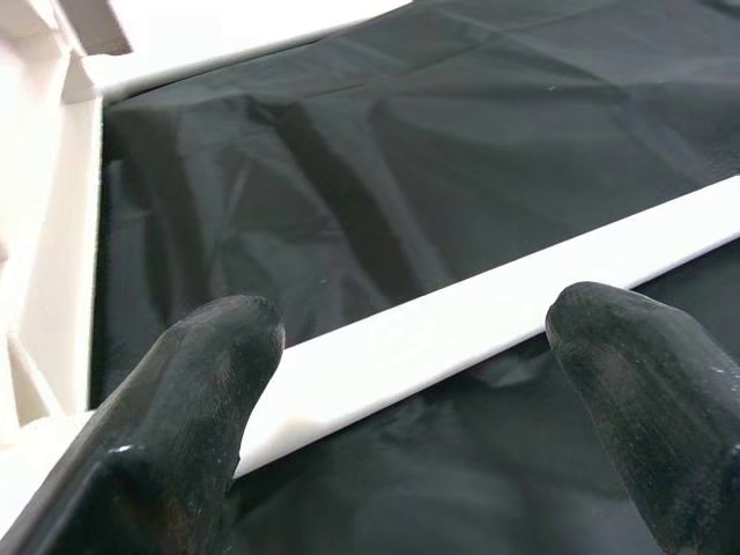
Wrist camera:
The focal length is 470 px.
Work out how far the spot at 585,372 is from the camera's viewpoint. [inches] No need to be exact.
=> It's about 4 inches away.
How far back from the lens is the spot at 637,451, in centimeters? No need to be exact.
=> It's about 7 centimeters away.
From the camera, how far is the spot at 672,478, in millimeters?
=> It's roughly 67 millimeters from the lens.
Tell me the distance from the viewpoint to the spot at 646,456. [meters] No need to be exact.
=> The depth is 0.07 meters.
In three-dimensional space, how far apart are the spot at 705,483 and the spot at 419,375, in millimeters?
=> Approximately 103 millimeters.
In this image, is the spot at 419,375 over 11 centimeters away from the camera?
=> Yes
